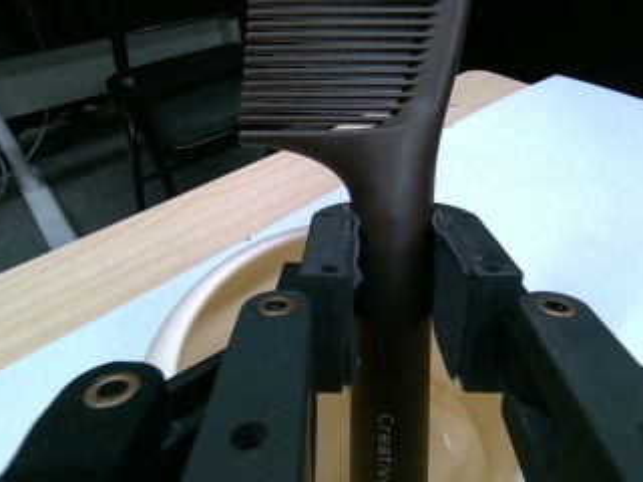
Operator: What is the distance between the camera and pixel <149, 390>? Answer in centimeters.
Robot: 6.3
Operator: For my depth test, please say which of pixel <555, 460> and pixel <111, 205> is the farther object.
Robot: pixel <111, 205>
Operator: Check whether the distance from the camera to pixel <507, 374> exceeds 3.1 centimeters. (yes/no)
Robot: yes
Operator: For this image, determine the depth of pixel <641, 215>. Answer in centimeters.
Robot: 27.5
Operator: How far back from the lens is pixel <195, 43>? Answer in centimeters.
Robot: 131.5
Operator: How far into the scene is pixel <475, 99>, counting from the camera? Answer in centimeters.
Robot: 45.6
